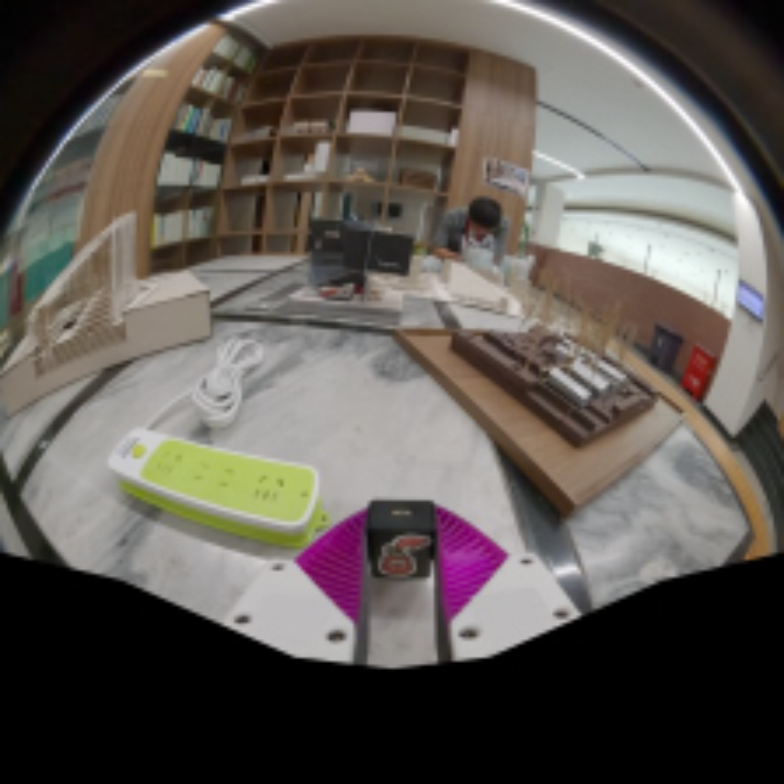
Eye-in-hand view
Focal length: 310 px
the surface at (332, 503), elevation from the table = 0.0 cm
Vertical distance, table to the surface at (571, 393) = 3.7 cm
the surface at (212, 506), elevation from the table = 2.9 cm
